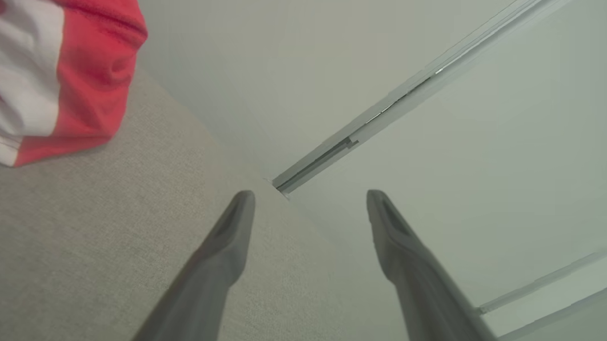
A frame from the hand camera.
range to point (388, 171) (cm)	78
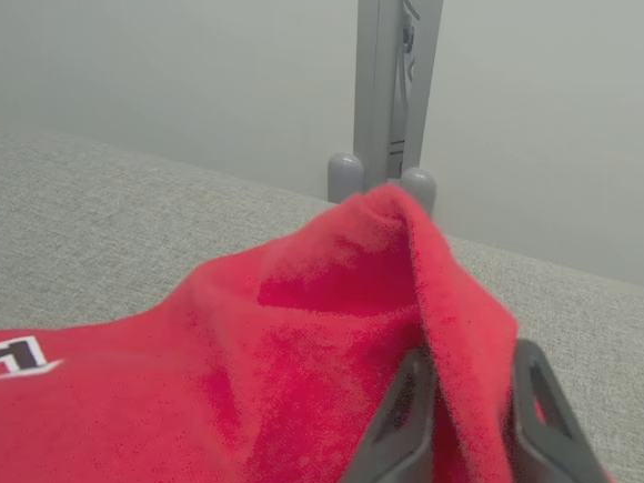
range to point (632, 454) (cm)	17
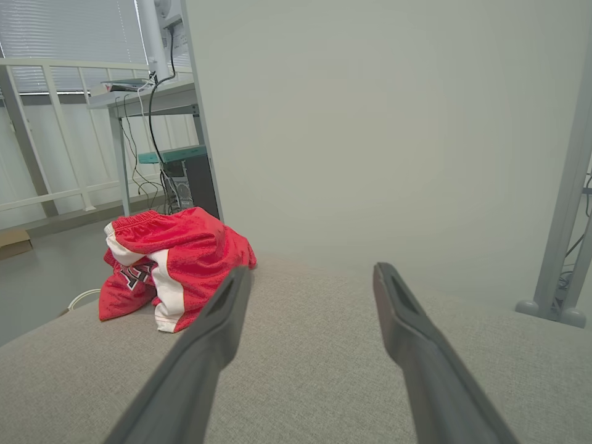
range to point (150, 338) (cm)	35
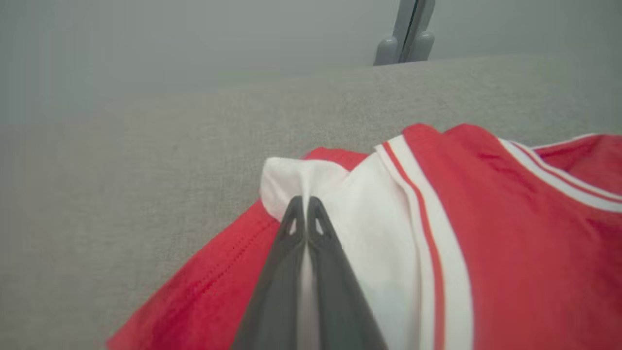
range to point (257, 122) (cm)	16
